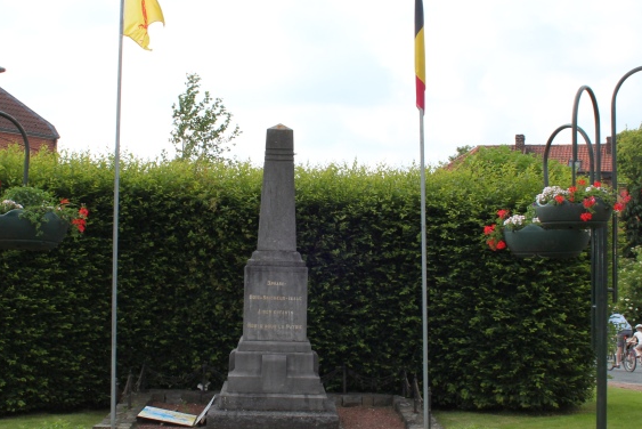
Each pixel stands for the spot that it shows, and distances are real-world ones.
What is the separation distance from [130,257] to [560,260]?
643 cm

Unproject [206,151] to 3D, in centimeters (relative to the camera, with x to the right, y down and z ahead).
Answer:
(-461, -255, 3847)

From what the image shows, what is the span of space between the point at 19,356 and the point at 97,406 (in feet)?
4.90

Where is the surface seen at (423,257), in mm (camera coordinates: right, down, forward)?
(1320, 550, 12281)

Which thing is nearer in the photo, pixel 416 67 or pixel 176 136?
pixel 416 67

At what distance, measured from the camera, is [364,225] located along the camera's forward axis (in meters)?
14.7

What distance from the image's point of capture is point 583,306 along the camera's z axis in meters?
14.4

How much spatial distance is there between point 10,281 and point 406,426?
5.99m

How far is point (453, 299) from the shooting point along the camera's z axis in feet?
47.2

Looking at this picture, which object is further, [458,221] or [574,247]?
[458,221]

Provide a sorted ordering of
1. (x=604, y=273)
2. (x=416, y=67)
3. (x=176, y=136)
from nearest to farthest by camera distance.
(x=604, y=273), (x=416, y=67), (x=176, y=136)

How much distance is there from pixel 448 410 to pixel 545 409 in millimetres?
1500

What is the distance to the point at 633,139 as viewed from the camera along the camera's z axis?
57.9 metres

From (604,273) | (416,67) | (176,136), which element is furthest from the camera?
(176,136)

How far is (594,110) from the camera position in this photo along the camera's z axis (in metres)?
8.67

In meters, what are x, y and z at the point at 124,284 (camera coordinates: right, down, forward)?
(-2.94, 1.05, 14.31)

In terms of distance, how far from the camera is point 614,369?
2622 centimetres

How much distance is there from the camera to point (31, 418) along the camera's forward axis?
1355 centimetres

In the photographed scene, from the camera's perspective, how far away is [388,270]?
14.6 m

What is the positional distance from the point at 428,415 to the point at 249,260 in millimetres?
3373

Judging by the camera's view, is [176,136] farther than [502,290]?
Yes

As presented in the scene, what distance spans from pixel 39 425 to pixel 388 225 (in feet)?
19.0

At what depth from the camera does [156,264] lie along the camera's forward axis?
14395 mm
